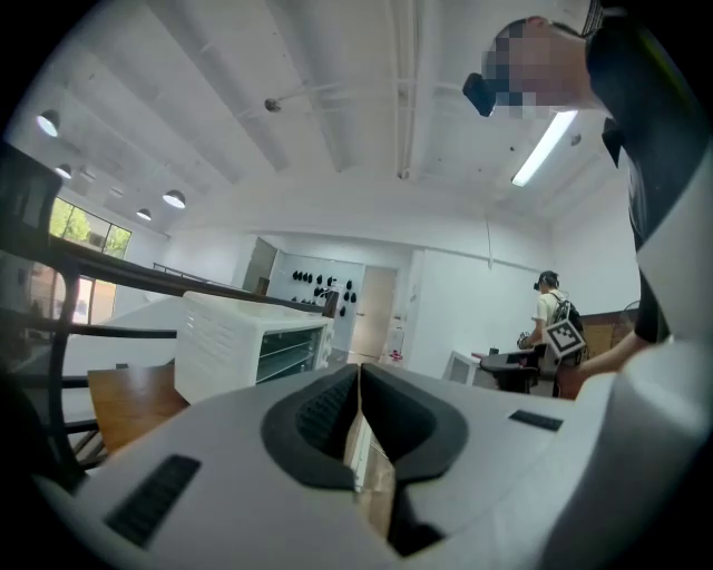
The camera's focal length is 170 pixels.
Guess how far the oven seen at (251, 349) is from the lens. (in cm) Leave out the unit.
23

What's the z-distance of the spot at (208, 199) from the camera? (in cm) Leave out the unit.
356

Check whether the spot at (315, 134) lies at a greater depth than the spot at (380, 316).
no

